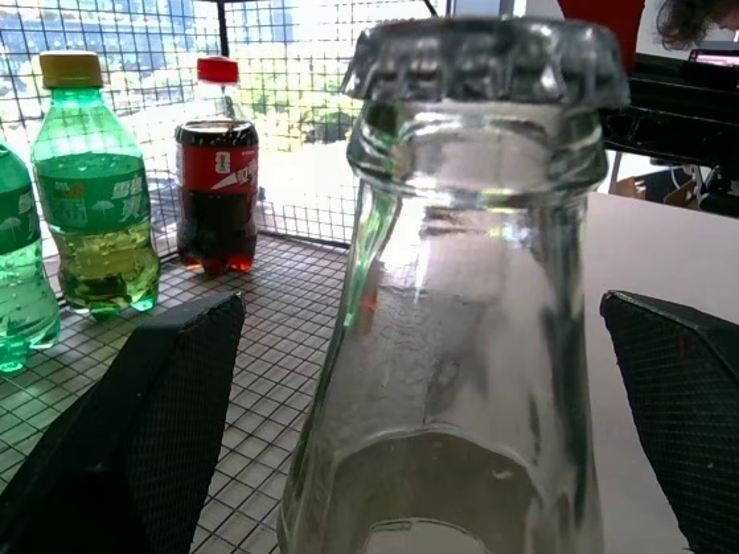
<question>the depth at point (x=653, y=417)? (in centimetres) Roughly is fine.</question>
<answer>8 cm or so.</answer>
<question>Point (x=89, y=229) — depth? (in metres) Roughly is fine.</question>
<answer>That's 0.31 m.</answer>
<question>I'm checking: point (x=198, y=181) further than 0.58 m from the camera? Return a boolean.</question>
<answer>false</answer>
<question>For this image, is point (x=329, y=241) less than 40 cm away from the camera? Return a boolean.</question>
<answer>false</answer>
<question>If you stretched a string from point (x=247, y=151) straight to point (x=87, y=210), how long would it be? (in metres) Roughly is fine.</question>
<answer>My estimate is 0.12 m.</answer>
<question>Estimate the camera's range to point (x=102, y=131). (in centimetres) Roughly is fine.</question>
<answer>Roughly 30 cm from the viewpoint.</answer>
